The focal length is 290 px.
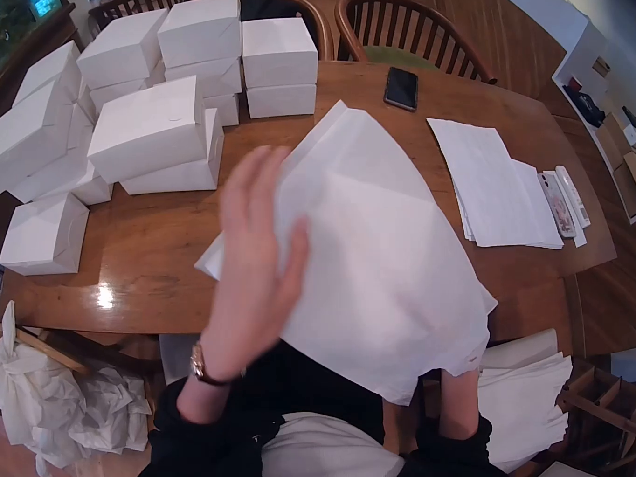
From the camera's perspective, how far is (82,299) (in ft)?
1.09

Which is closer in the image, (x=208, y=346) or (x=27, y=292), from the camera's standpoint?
(x=208, y=346)

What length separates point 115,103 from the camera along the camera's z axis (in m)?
0.33

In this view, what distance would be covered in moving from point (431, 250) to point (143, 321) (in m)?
0.38

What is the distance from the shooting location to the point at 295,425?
1.130 feet

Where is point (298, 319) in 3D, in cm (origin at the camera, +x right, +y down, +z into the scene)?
(-1.7, 7.4, 25.7)

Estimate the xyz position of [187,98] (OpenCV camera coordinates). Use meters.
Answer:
(-0.170, -0.194, 0.329)

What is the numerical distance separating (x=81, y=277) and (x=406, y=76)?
2.711 feet

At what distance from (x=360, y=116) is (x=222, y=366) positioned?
0.912ft

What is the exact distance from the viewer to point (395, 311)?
27.5cm

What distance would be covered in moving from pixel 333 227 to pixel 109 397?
0.54 metres

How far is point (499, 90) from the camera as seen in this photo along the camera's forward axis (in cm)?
76.4

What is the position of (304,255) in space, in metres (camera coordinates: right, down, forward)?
(-0.010, 0.013, 0.216)

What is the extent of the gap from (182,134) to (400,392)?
1.390 feet

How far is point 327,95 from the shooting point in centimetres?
56.8

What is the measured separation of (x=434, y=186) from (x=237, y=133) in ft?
1.24

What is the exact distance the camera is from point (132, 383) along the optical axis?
1.708 feet

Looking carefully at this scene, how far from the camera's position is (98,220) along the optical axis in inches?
15.67

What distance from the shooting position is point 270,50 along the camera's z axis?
39.8 cm
